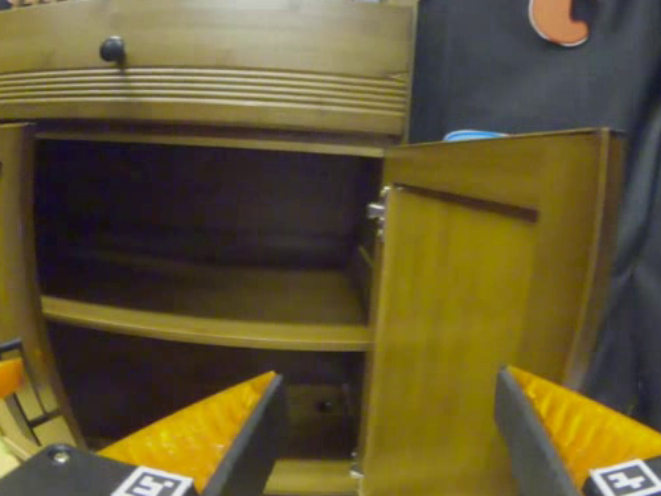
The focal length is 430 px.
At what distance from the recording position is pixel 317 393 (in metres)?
0.67

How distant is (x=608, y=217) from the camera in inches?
3.82

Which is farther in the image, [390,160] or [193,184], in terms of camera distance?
[193,184]

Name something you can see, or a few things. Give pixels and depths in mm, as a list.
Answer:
- dark knob (114, 48): 290 mm
- shoe cabinet (173, 76): 311 mm

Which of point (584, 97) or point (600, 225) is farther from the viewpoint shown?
point (584, 97)

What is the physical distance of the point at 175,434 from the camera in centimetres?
10.6

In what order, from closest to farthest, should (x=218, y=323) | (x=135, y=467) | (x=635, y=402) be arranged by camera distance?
(x=135, y=467)
(x=218, y=323)
(x=635, y=402)

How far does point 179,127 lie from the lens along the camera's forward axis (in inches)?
12.83

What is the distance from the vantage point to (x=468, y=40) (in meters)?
0.65

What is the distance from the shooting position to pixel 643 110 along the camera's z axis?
0.61m

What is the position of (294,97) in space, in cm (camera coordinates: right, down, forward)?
(-3.2, -13.5, 31.6)

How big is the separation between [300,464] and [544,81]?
811 millimetres

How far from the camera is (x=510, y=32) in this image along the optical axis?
25.31 inches

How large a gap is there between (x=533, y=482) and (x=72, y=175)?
2.522 feet

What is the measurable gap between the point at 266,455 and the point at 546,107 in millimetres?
756

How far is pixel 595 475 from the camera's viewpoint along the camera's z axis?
65mm

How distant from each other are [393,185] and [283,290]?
0.26 metres

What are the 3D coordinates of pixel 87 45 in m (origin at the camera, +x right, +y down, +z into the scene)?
(-0.233, -0.198, 0.301)
